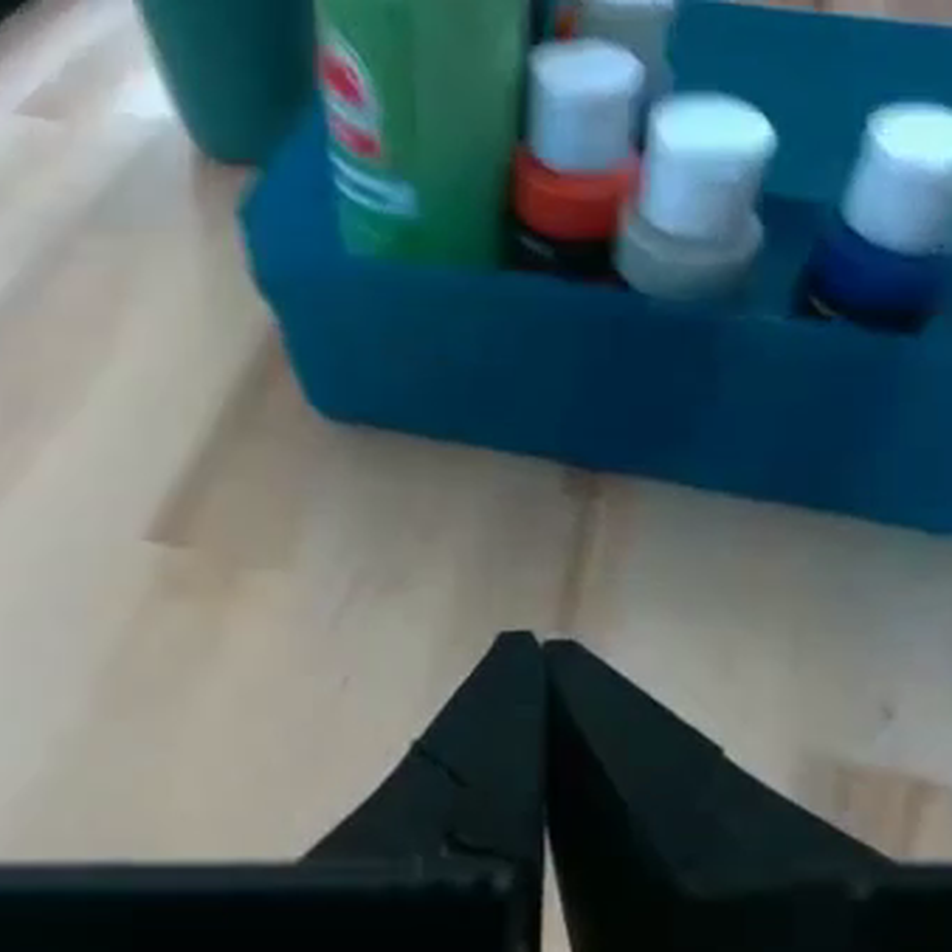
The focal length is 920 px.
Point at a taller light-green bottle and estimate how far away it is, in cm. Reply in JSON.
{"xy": [423, 116], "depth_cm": 21.3}
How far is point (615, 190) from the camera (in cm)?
22.9
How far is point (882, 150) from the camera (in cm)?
20.0
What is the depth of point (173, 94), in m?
0.373
